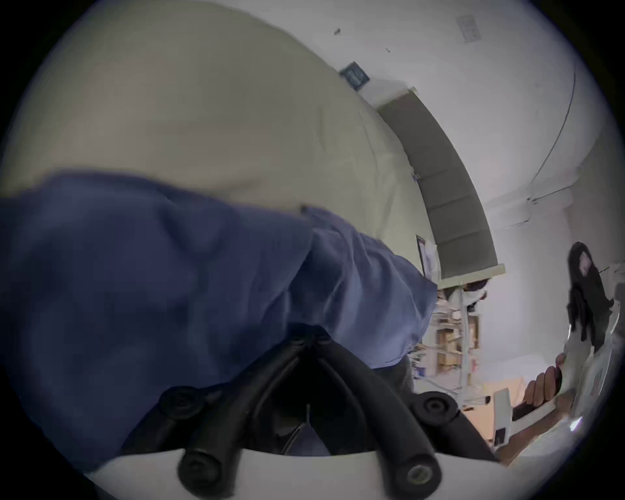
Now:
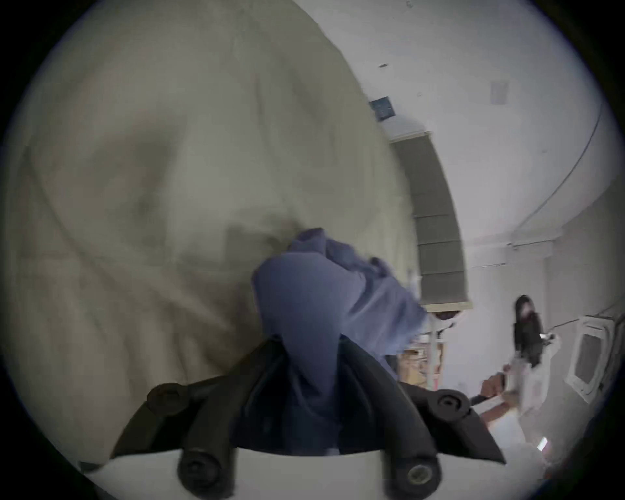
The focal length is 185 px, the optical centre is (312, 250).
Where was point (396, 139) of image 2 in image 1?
[379, 103]
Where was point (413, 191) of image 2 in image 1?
[409, 152]
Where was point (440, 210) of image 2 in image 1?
[444, 166]
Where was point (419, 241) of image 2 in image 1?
[427, 205]
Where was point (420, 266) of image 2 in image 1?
[433, 233]
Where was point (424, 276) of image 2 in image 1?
[440, 244]
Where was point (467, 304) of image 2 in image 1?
[496, 269]
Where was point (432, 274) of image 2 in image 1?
[449, 241]
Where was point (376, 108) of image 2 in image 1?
[347, 76]
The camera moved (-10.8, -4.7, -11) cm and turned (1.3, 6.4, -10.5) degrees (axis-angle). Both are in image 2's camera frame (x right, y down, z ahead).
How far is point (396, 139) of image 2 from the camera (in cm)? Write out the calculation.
Match in image 1: (379, 103)
Lens distortion: too large to triangulate
Estimated depth ≈ 109.7 cm
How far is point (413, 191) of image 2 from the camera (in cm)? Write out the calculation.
Match in image 1: (409, 152)
Lens distortion: too large to triangulate
Estimated depth ≈ 96.0 cm
